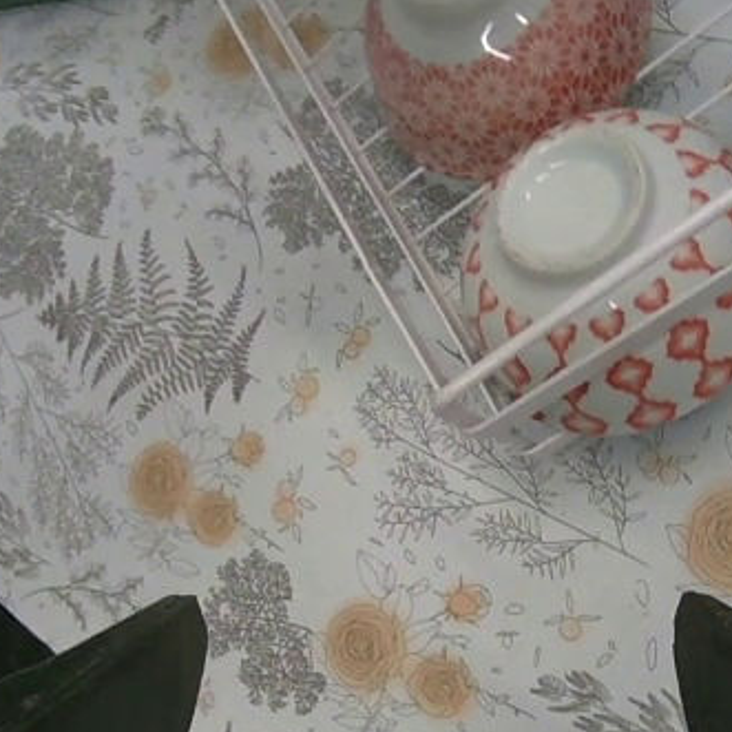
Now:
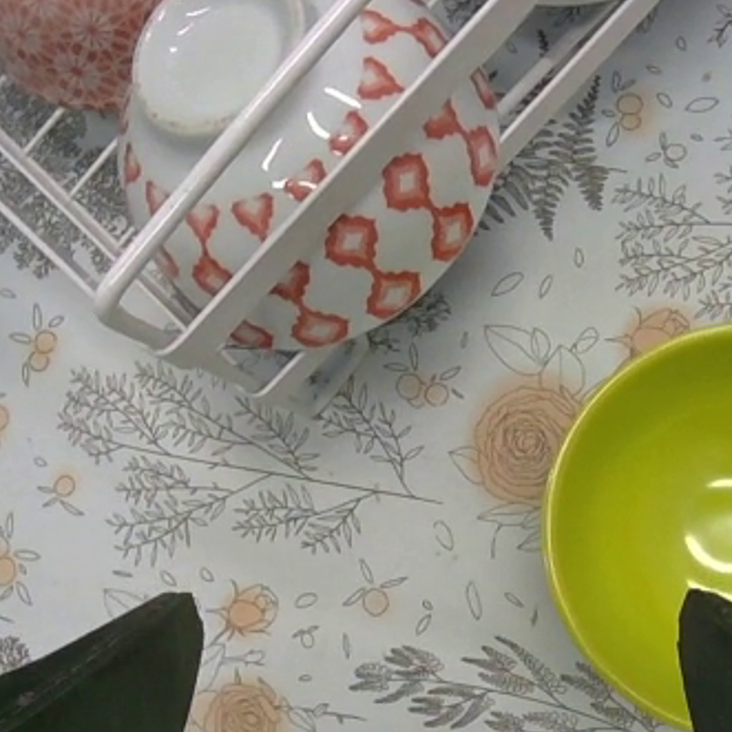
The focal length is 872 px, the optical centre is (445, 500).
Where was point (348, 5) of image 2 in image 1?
[683, 231]
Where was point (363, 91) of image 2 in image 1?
[675, 263]
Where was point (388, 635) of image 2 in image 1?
[573, 659]
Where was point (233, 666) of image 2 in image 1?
[443, 642]
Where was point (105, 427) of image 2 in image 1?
[390, 420]
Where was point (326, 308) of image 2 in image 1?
[593, 412]
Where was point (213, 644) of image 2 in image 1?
[430, 620]
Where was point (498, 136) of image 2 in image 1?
out of view
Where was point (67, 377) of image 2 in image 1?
[370, 370]
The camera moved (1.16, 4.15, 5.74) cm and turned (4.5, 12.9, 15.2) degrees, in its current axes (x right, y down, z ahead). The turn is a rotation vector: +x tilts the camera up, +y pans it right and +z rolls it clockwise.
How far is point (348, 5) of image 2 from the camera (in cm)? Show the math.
Match in image 1: (683, 231)
Lens distortion: small
With the camera's turn undone = (683, 231) rotated by (-4.5, -12.9, -15.2) degrees = (415, 285)
Shift in y = 285 - 5 = 280 px
Pixels from centre = 285 - 500 = -215 px
Depth = (focal length * move down - pixels from centre * move ahead) / shift = (872 * 4.15 - (-215) * 5.74) / 280 = (3618.8 - (-1234.1)) / 280 = 4852.9 / 280 = 17.3 cm
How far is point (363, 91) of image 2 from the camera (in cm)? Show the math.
Match in image 1: (675, 263)
Lens distortion: small
With the camera's turn undone = (675, 263) rotated by (-4.5, -12.9, -15.2) degrees = (416, 315)
Shift in y = 315 - 91 = 224 px
Pixels from centre = 315 - 500 = -185 px
Depth = (focal length * move down - pixels from centre * move ahead) / shift = (872 * 4.15 - (-185) * 5.74) / 224 = (3618.8 - (-1061.9)) / 224 = 4680.7 / 224 = 20.9 cm
